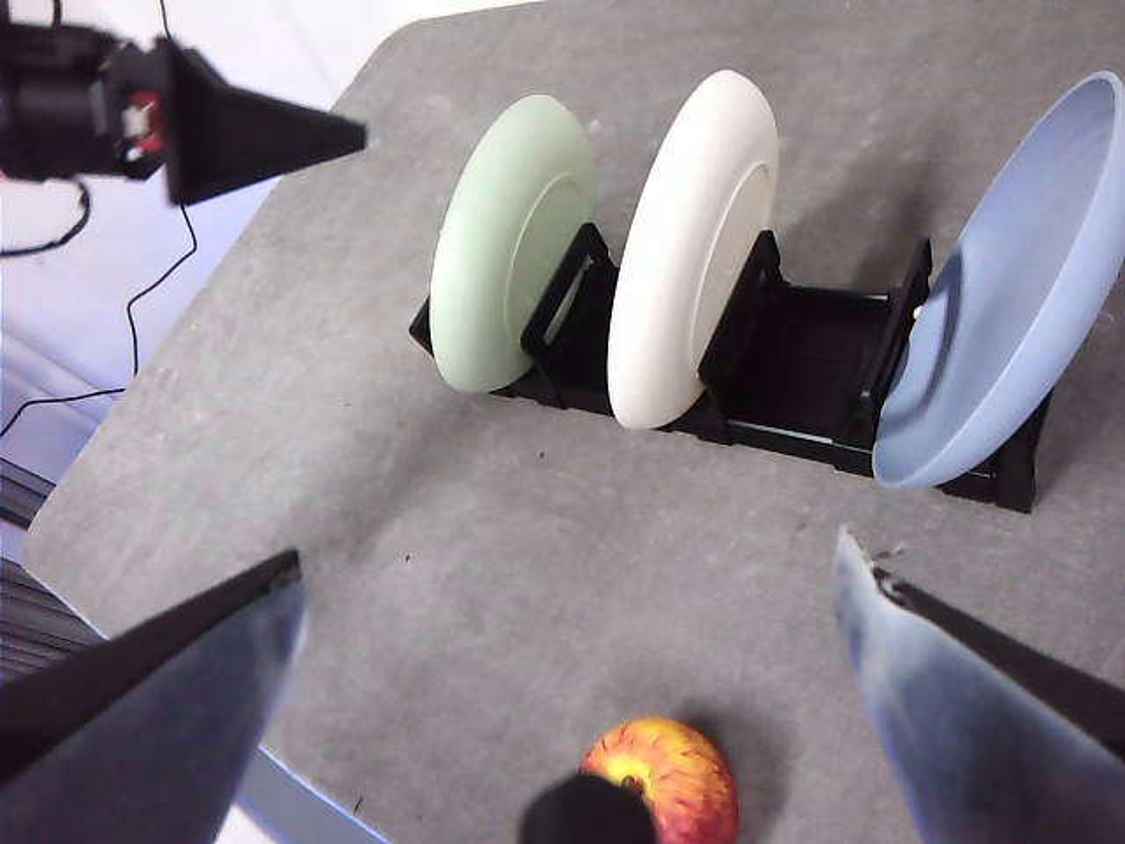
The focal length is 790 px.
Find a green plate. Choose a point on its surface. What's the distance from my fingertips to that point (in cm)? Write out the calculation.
Where the fingertips would meet: pixel (575, 572), depth ~ 13.4 cm
Green plate: pixel (508, 240), depth ~ 46.2 cm
Forward = object depth - fingertip depth = 46.2 - 13.4 = 32.8 cm
Right of the fingertips ~ -3.9 cm
Down from the fingertips ~ -13.1 cm
Total distance = sqrt(forward**2 + right**2 + down**2) = sqrt(32.8**2 + (-3.9)**2 + (-13.1)**2) = 35.5 cm
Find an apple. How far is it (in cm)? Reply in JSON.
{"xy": [665, 781], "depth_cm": 35.0}
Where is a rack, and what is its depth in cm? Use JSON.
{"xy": [793, 377], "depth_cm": 49.9}
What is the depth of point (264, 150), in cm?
36.8
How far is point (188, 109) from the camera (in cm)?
34.8
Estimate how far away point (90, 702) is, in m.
0.082
